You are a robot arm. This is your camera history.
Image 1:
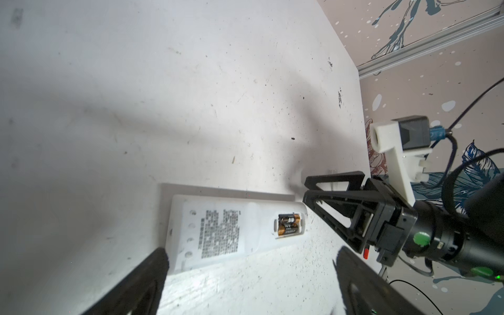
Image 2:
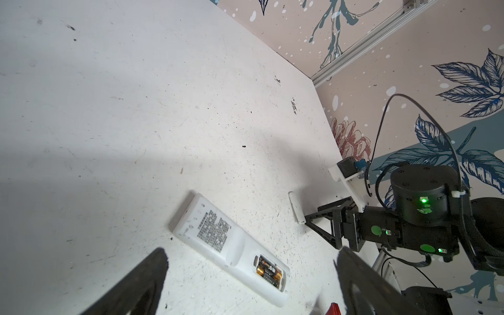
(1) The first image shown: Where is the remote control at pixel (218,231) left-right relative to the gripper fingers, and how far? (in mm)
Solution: 25 mm to the left
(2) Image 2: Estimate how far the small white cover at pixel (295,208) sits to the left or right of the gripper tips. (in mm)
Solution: 97 mm to the right
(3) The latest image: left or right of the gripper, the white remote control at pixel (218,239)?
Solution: left
